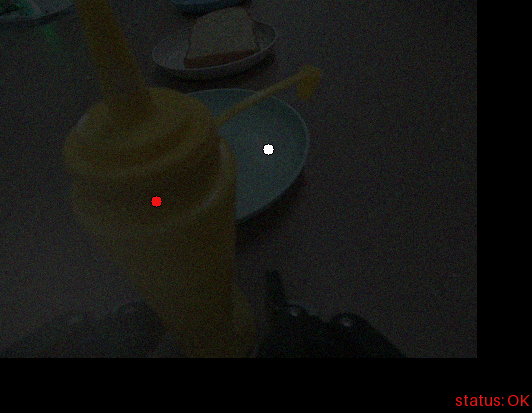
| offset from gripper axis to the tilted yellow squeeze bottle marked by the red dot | 0.9 centimetres left, then 6.6 centimetres up |
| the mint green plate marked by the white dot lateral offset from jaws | 3.9 centimetres right |
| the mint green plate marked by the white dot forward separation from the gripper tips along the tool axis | 12.3 centimetres |
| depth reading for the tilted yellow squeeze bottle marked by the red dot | 6.3 centimetres |
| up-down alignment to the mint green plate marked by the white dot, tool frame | 7.5 centimetres up |
